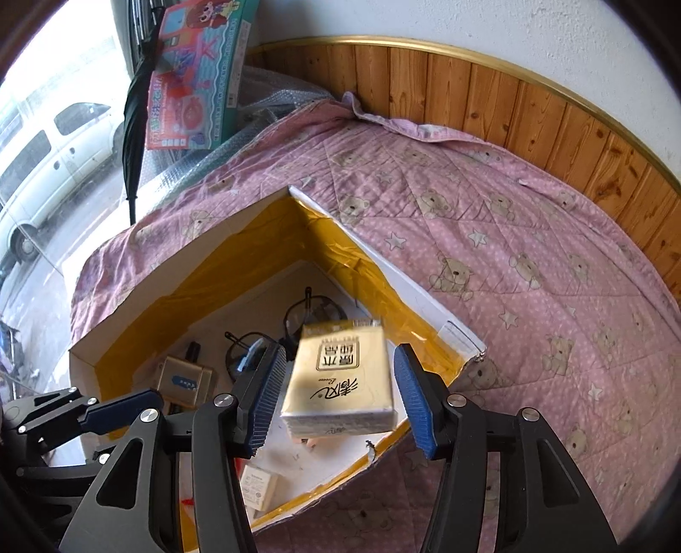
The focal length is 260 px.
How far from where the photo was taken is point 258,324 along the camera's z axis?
0.29m

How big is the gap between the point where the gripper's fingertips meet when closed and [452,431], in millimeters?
73

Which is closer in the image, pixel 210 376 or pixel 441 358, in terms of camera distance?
pixel 441 358

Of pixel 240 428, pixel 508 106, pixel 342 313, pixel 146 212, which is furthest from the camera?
pixel 146 212

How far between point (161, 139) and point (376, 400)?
815 mm

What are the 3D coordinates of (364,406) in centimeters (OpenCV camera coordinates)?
(1.0, 4.6, 8.9)

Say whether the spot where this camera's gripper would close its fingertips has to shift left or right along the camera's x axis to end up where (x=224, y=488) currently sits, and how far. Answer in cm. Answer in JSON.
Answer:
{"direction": "left", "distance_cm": 2.7}

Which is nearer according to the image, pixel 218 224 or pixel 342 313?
pixel 218 224

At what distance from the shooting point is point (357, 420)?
90 mm

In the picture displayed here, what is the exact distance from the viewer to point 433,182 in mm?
393

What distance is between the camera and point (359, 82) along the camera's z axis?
491 mm

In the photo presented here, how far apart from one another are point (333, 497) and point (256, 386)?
196 millimetres

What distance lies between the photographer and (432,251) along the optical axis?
1.072ft

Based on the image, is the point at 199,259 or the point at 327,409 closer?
the point at 327,409

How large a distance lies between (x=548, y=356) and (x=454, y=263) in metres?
0.17

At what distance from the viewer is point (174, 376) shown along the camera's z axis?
205 millimetres

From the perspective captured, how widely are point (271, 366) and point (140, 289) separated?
0.19m

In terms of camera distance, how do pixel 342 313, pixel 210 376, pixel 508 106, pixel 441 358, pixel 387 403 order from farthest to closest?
pixel 508 106, pixel 342 313, pixel 210 376, pixel 441 358, pixel 387 403

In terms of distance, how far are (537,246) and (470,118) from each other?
278 millimetres

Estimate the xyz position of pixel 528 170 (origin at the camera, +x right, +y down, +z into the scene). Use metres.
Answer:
(0.358, -0.208, 0.361)

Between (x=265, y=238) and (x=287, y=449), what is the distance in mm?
217

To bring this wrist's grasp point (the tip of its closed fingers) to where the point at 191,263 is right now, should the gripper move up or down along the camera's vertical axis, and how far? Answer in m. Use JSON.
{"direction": "up", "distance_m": 0.055}

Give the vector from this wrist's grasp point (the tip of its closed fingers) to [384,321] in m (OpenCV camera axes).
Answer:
(0.044, 0.002, 0.118)

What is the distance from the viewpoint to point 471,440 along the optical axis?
56 mm

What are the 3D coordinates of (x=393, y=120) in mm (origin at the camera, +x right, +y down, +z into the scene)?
(127, -364, 500)

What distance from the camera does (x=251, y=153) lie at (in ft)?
1.65

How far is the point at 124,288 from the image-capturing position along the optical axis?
1.124 ft
